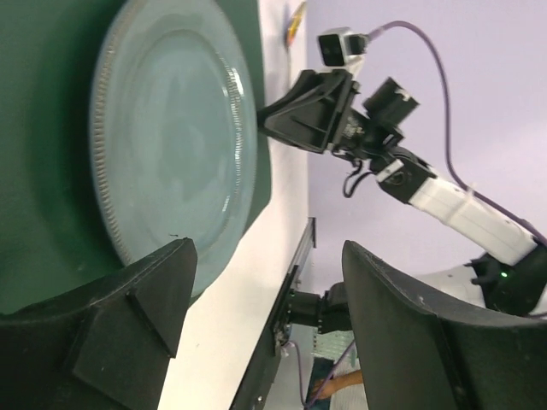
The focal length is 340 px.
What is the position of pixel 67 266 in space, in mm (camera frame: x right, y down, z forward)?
(-107, 30, 170)

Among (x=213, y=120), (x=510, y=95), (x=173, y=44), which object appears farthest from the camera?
(x=510, y=95)

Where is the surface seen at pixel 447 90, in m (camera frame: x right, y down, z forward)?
(0.350, -0.241, 0.682)

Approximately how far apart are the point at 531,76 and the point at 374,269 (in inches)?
29.69

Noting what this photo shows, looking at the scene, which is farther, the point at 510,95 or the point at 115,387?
the point at 510,95

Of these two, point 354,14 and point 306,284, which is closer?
point 354,14

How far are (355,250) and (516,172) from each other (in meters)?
0.773

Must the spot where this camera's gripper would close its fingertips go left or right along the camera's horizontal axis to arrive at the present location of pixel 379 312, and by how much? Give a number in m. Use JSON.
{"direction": "right", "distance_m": 0.032}

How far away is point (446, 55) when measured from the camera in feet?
2.176

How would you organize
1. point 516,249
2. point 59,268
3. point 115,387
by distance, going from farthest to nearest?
point 516,249 → point 59,268 → point 115,387

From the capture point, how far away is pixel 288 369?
2.281ft

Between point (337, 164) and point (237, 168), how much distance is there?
0.522m

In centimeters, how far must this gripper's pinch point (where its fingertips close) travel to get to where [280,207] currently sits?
41.4

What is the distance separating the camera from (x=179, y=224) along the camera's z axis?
252 mm

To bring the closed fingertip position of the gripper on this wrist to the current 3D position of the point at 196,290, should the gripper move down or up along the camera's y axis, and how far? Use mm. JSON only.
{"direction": "down", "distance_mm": 47}

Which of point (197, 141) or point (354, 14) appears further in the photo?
point (354, 14)

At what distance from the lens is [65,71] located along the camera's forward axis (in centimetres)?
15.9

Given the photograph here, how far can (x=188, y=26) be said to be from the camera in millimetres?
231

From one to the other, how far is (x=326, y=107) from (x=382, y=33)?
0.401 meters

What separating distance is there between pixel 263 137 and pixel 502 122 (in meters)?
0.544

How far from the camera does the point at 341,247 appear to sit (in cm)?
92.1

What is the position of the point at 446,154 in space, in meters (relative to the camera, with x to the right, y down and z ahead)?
(0.374, -0.120, 0.734)

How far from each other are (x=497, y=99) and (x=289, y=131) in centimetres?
53.0

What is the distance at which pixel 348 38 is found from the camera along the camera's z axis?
40.7 cm

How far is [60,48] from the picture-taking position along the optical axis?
156 millimetres

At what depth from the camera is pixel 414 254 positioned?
2.847 ft

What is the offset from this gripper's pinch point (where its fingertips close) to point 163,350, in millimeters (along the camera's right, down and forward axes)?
(-33, 31, -40)
